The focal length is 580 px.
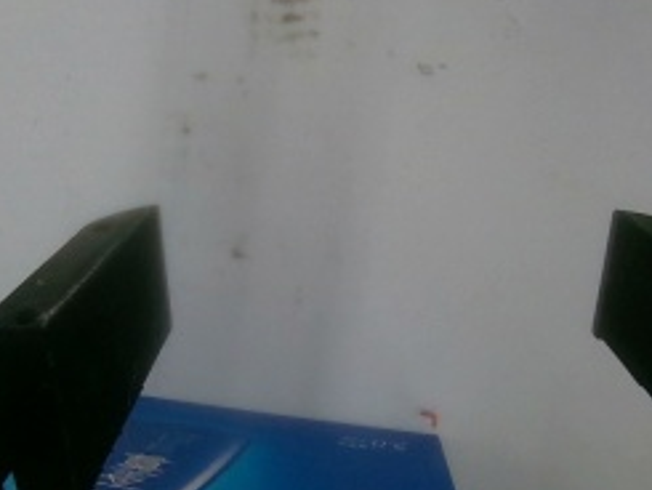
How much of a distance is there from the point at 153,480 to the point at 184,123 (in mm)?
192

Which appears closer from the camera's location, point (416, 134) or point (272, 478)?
point (272, 478)

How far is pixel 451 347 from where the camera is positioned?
31.1 cm

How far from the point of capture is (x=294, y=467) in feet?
0.790

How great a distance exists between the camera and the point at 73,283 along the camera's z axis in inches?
2.92

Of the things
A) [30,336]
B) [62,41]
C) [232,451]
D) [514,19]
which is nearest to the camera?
[30,336]

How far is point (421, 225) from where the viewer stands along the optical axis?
1.026 ft

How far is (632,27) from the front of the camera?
12.01 inches

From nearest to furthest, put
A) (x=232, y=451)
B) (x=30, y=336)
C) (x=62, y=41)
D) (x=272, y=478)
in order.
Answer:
(x=30, y=336), (x=272, y=478), (x=232, y=451), (x=62, y=41)

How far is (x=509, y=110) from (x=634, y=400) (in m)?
0.166

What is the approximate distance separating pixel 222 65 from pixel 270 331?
0.498 ft

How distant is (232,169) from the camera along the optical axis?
32.2 cm

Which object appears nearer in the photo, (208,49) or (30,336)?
(30,336)

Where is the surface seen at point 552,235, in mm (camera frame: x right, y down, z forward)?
(120, -5, 307)

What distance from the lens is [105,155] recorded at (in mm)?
329

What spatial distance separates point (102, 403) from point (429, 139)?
0.261 m

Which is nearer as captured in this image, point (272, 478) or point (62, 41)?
point (272, 478)

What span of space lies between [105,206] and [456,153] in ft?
0.654

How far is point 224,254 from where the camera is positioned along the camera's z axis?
1.056 ft

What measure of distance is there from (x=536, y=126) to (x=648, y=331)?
0.241 m

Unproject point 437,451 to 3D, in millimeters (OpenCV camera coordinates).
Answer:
(54, 100, 285)

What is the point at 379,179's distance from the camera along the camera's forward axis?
0.315 m

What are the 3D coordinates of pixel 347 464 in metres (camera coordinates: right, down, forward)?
(0.009, 0.093, 0.250)
